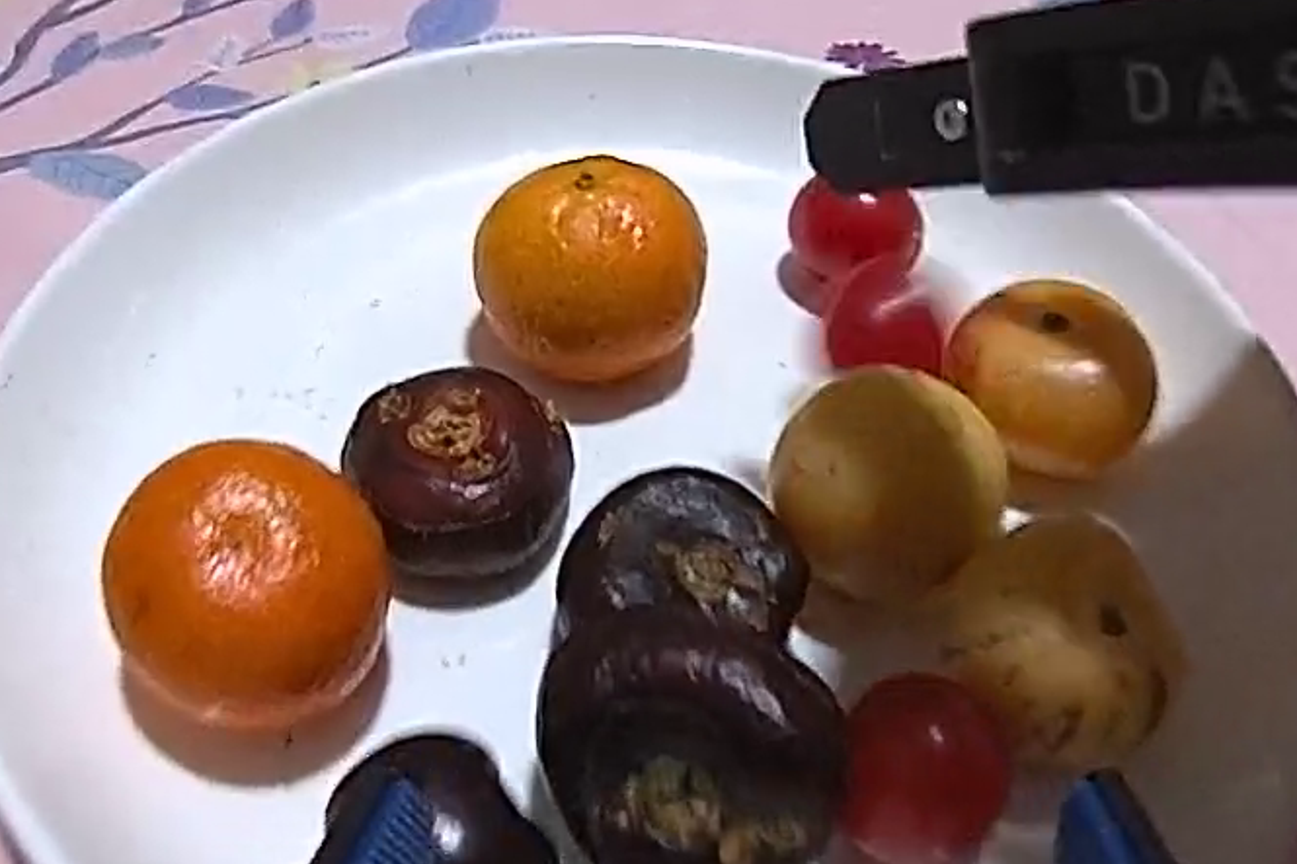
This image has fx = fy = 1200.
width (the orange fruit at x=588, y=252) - 45 millimeters
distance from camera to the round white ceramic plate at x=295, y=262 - 256 millimeters
